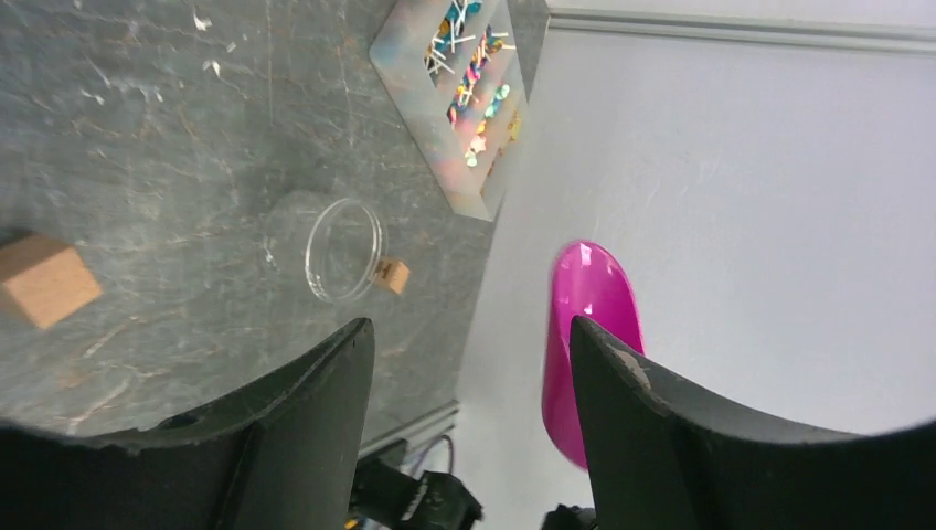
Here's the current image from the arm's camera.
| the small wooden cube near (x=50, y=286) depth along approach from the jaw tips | 5.1 centimetres |
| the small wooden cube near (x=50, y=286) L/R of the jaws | left |
